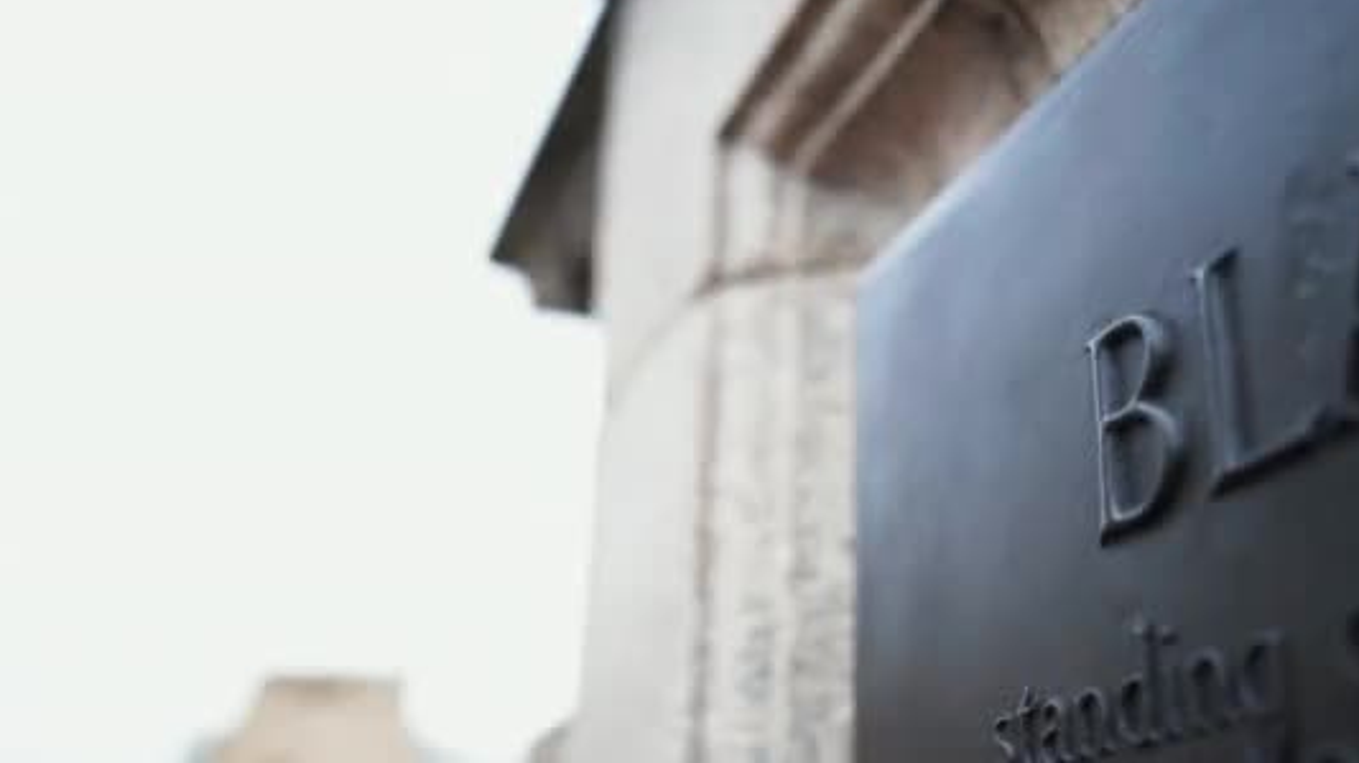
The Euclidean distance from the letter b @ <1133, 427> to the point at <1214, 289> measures 42 mm.
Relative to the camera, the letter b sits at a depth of 537 mm.
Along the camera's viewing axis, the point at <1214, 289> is 511 mm out.
